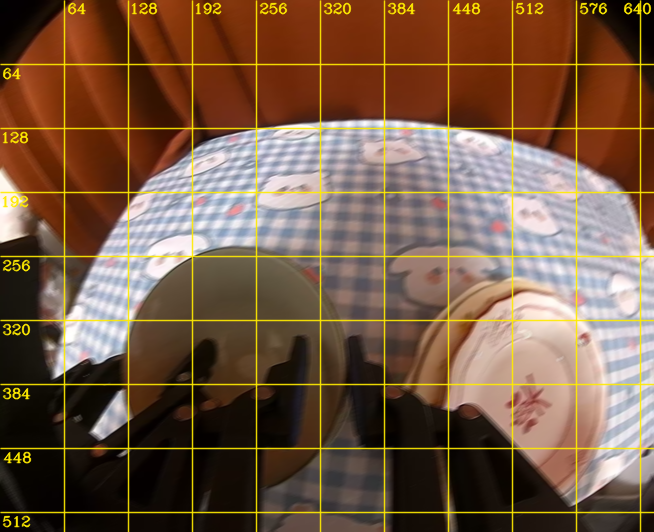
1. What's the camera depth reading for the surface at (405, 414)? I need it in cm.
6.7
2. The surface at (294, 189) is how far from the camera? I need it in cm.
31.6
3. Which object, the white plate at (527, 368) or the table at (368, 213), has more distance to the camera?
table
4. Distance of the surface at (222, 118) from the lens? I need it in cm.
40.6
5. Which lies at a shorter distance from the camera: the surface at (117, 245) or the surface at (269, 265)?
surface at (269, 265)
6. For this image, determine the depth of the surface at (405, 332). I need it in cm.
20.4
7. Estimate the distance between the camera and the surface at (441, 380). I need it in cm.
14.1
